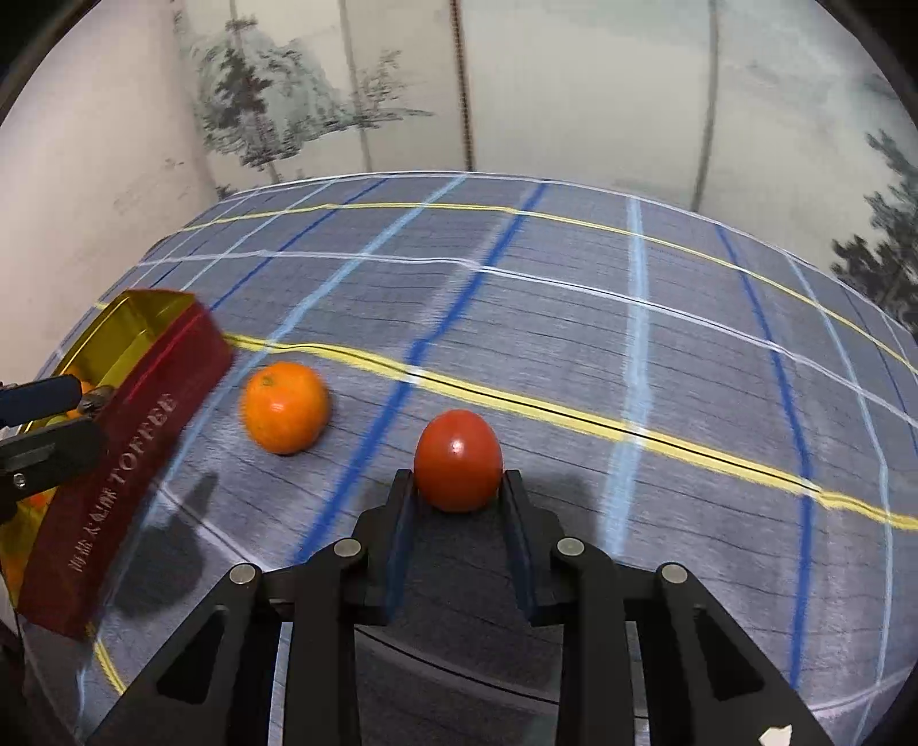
- With the gripper opened to 5 cm, will the red tomato fit between the fingers? (Y/N)
- Y
- The red tomato or the orange mandarin, farther from camera?
- the orange mandarin
- The orange mandarin at (284, 406) to the red tomato at (458, 459), how far in centimetres? A rough figure will do.
- 7 cm
